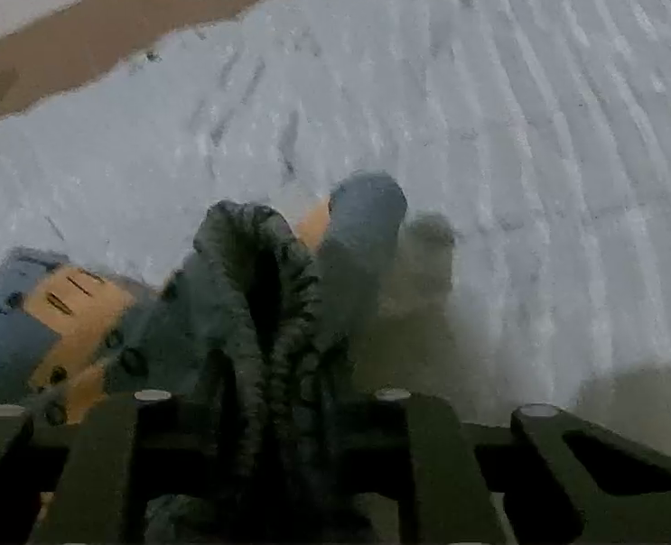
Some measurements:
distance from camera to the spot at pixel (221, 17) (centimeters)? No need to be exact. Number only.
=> 81
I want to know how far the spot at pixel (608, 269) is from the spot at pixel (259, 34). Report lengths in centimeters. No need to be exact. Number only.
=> 39
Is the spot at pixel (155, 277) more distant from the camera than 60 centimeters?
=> no
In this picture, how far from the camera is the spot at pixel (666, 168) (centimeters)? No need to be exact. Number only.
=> 25
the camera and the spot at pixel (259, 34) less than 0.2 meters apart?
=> no
